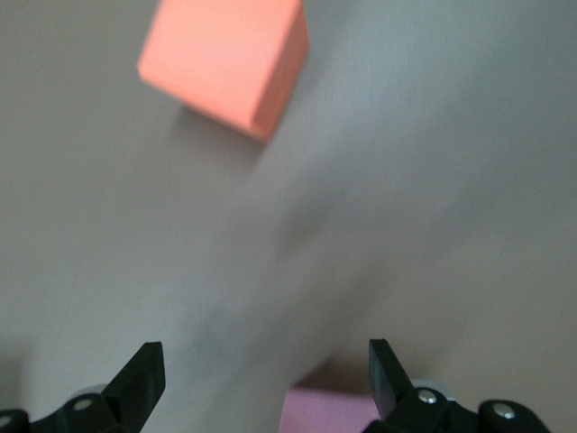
### How far ahead of your fingertips is the pink block at (x=311, y=410), counting only the way the gripper faces? Use centimeters.
4.8 cm

### Is the closest approach of the TCP's axis to the pink block at (x=311, y=410) within 4.9 cm? Return a boolean.
false

### How deep is the orange block at (x=229, y=58) relative to the fingertips, in the gripper's pointing direction? Use centimeters.
1.0 cm

